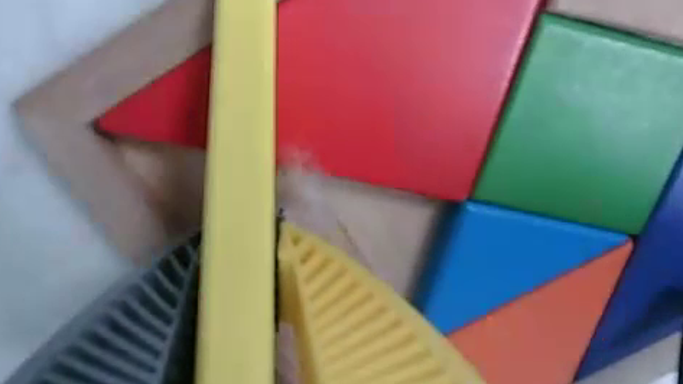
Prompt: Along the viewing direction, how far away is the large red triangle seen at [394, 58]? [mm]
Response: 110 mm

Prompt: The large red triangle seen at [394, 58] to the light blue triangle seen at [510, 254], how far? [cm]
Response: 4.4 cm

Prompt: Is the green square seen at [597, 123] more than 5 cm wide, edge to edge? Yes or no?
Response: No

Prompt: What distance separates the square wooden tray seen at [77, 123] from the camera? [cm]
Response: 11.5 cm

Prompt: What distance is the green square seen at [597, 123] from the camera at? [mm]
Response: 113 mm

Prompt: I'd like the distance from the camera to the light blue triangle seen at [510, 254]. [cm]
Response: 12.2 cm

